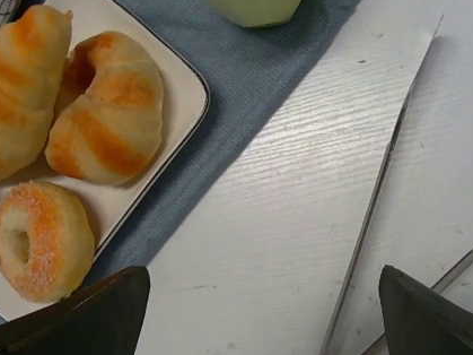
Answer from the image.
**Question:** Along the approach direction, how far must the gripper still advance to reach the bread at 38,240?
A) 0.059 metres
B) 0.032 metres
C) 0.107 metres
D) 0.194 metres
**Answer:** C

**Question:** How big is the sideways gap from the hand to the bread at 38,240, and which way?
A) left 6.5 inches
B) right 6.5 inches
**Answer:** A

